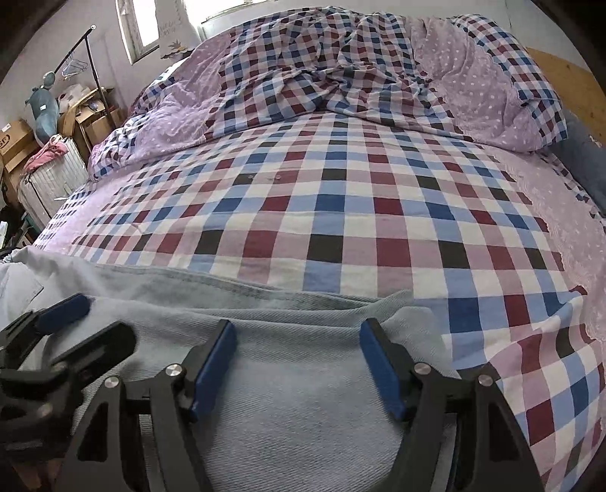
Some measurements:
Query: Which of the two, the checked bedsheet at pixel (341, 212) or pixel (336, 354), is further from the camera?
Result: The checked bedsheet at pixel (341, 212)
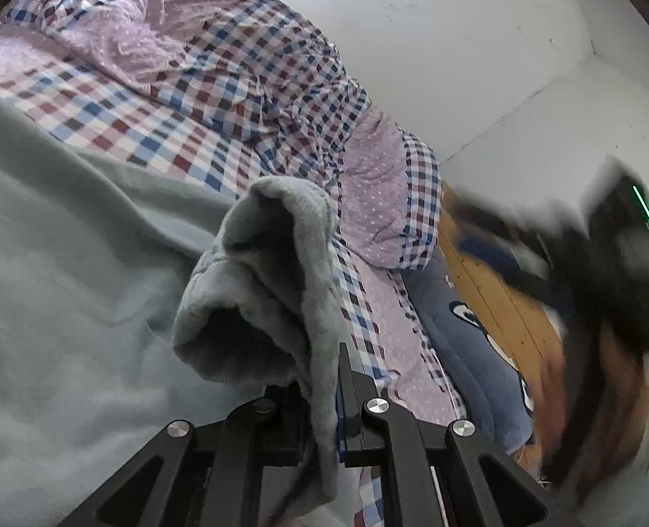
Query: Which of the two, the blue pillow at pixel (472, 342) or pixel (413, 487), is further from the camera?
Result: The blue pillow at pixel (472, 342)
